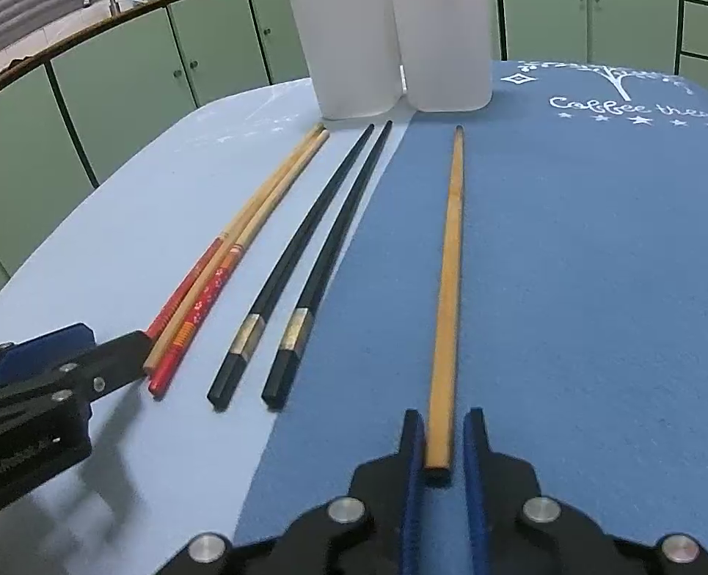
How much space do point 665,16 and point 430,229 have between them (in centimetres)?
177.0

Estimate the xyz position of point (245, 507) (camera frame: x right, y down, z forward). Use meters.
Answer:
(-0.035, 0.063, 0.119)

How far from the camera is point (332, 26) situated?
298 mm

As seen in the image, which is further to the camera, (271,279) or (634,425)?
(271,279)

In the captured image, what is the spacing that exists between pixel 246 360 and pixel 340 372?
0.127 ft

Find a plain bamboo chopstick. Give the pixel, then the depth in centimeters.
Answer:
(448,276), 16.7 centimeters

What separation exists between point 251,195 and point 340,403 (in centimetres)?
17.5

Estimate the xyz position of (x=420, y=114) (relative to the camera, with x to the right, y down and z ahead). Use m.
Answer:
(0.047, -0.134, 0.326)

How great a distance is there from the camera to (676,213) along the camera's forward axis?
172 millimetres

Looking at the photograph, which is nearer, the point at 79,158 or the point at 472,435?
the point at 472,435

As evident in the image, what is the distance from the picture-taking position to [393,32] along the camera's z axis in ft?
0.98

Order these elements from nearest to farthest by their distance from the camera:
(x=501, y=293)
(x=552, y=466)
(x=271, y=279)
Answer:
(x=552, y=466)
(x=501, y=293)
(x=271, y=279)

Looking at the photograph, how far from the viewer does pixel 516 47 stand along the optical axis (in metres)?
1.62

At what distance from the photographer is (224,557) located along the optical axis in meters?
0.06

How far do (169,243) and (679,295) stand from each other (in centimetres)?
26.5

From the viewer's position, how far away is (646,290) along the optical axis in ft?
0.47

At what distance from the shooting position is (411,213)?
21.5 centimetres

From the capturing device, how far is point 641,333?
0.423ft
